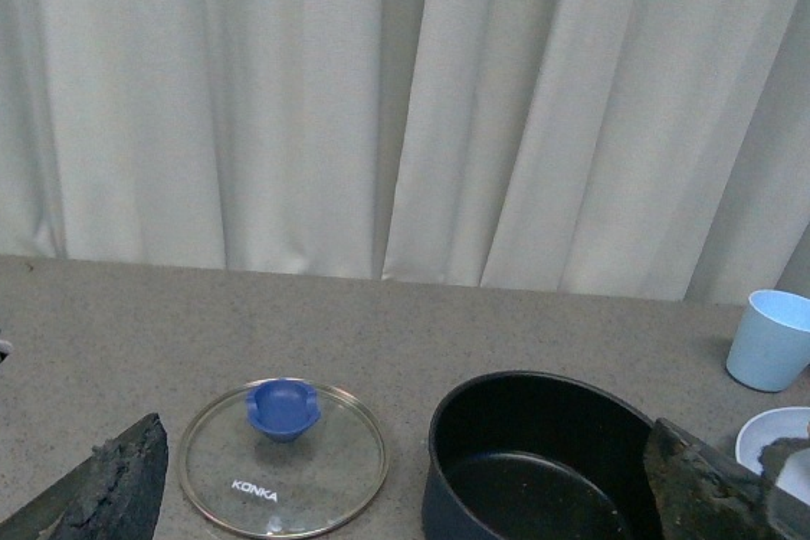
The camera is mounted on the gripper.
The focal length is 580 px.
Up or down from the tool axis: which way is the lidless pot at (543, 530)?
down

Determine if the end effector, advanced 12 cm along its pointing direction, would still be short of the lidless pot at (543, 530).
yes

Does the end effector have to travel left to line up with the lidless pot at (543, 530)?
no

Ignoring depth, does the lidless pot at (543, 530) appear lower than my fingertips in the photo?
yes

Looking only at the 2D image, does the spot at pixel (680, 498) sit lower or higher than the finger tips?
lower

